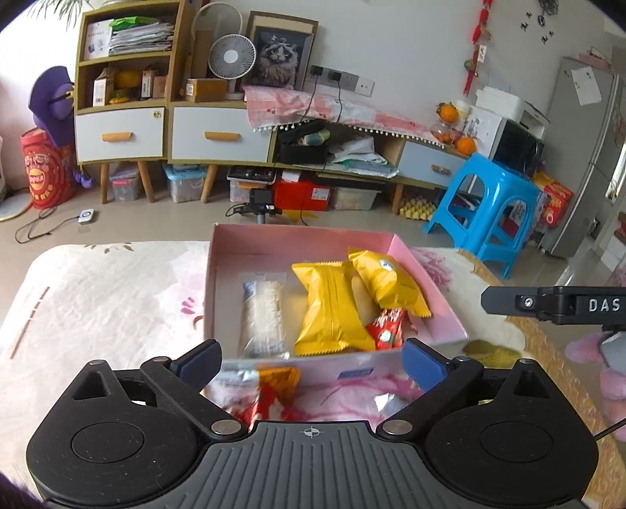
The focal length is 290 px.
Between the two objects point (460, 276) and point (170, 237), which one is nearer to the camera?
point (460, 276)

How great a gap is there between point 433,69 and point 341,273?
1.435m

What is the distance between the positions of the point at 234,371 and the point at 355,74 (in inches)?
53.40

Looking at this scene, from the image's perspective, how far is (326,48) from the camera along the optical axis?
1.000m

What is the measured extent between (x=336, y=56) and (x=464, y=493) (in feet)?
4.613

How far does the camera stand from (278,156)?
3.374ft

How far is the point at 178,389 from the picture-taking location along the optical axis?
2.93 inches

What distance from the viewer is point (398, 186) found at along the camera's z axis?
1271mm

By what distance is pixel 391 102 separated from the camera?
1226 mm

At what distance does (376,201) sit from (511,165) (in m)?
0.802

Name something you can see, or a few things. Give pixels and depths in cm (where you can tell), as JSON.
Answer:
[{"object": "blue stool", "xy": [489, 211], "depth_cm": 95.8}, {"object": "silvery wrapper", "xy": [385, 403], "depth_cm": 21.9}, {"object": "pink box", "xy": [432, 297], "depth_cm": 32.3}, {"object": "red packet", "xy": [387, 329], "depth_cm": 27.4}, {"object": "thin stick", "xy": [27, 322]}, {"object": "red-and-orange packet", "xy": [274, 392], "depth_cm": 20.2}]

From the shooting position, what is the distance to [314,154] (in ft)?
3.424

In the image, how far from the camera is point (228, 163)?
99.3 cm

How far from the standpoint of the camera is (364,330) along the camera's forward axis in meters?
0.263

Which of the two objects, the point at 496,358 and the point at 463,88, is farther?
the point at 463,88

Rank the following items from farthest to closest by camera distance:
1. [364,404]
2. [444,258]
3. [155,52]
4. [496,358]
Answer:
[155,52] > [444,258] > [496,358] > [364,404]

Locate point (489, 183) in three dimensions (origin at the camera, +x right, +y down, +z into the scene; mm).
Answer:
(691, -344, 961)

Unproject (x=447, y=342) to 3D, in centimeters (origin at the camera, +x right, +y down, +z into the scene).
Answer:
(12.7, 6.7, 25.1)
